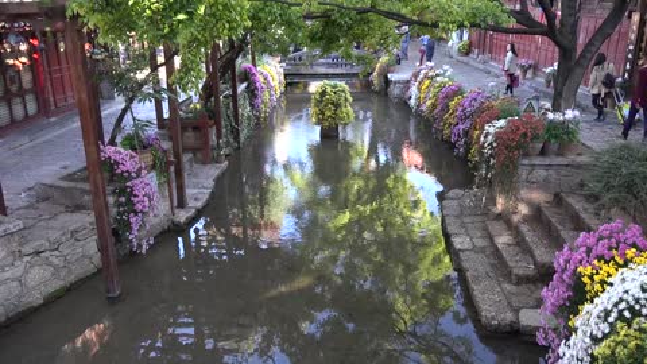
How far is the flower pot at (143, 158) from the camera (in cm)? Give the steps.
Edges: (141, 149), (150, 170)
Actual span ≈ 31.6 cm
Span in the image = √((150 − 141)² + (170 − 149)²) = 23 px
Focal length ≈ 570 px
Distance = focal length × actual span ÷ span in the image = 570 × 31.6 ÷ 23 = 783.1 cm
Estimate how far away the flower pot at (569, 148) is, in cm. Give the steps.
Edges: (557, 148), (578, 148)
Actual span ≈ 28.0 cm
Span in the image = 578 − 557 = 21 px
Distance = focal length × actual span ÷ span in the image = 570 × 28.0 ÷ 21 = 760.0 cm
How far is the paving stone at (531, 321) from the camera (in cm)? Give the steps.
Edges: (529, 308), (529, 335)
Actual span ≈ 26.5 cm
Span in the image = 335 − 308 = 27 px
Distance = focal length × actual span ÷ span in the image = 570 × 26.5 ÷ 27 = 559.4 cm
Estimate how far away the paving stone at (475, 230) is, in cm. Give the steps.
Edges: (465, 223), (488, 237)
Actual span ≈ 37.2 cm
Span in the image = √((488 − 465)² + (237 − 223)²) = 27 px
Distance = focal length × actual span ÷ span in the image = 570 × 37.2 ÷ 27 = 785.3 cm
